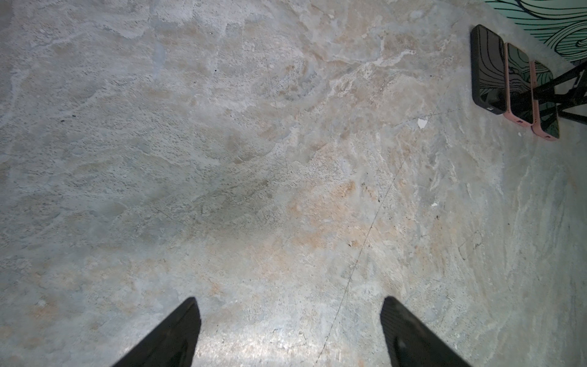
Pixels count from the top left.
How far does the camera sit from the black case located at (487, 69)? 36.2 cm
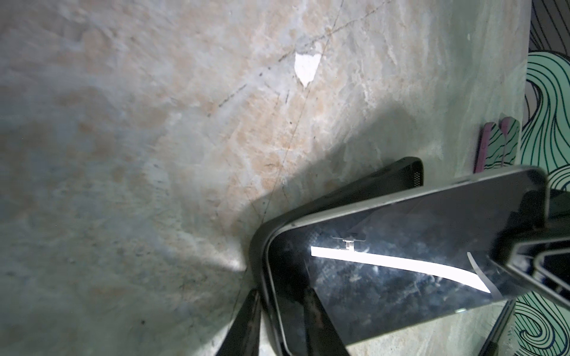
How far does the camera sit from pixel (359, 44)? 12.8 cm
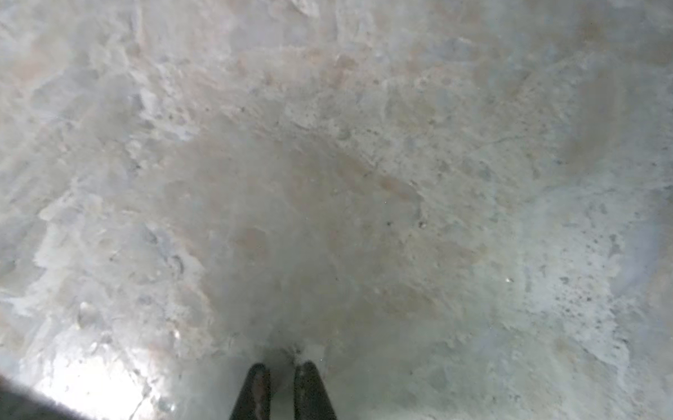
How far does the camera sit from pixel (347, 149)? 9.4 cm
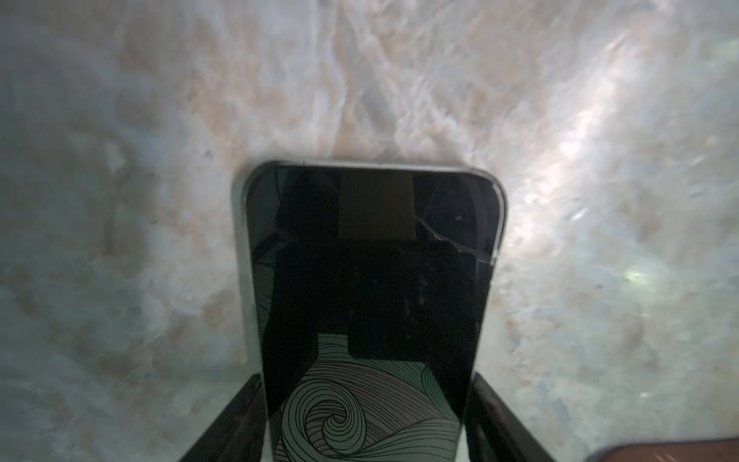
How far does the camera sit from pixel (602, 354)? 9.7 cm
